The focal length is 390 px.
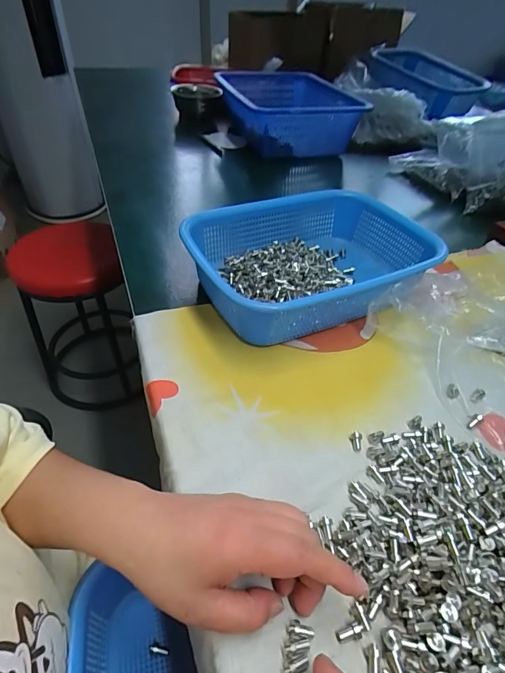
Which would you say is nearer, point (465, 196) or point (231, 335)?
point (231, 335)

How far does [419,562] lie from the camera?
0.851 ft

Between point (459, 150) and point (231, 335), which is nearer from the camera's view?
point (231, 335)

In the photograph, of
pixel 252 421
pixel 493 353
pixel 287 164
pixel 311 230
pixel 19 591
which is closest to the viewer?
pixel 19 591

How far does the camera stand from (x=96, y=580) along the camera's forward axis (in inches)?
12.66

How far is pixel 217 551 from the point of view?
0.703 feet

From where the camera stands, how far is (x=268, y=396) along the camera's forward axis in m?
0.371

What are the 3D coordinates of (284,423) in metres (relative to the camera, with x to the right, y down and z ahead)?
(0.029, 0.079, 0.349)

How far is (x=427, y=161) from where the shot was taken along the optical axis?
76.9cm

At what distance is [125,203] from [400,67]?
0.877 metres

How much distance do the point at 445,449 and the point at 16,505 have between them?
33.5cm

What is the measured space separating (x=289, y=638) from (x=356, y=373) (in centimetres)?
23.4

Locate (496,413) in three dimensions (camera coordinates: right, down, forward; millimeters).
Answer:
(231, 73, 366)

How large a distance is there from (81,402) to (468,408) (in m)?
1.184

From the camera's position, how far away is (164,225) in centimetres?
60.2

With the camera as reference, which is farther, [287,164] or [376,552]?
[287,164]

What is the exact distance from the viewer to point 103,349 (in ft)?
4.940

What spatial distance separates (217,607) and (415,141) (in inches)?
38.73

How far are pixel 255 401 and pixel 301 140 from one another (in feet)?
2.211

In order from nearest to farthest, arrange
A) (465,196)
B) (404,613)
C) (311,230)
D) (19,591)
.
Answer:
(19,591) < (404,613) < (311,230) < (465,196)

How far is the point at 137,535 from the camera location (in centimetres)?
22.7

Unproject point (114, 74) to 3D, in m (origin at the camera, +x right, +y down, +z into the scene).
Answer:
(-0.492, -0.937, 1.384)

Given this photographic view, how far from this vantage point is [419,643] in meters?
0.230
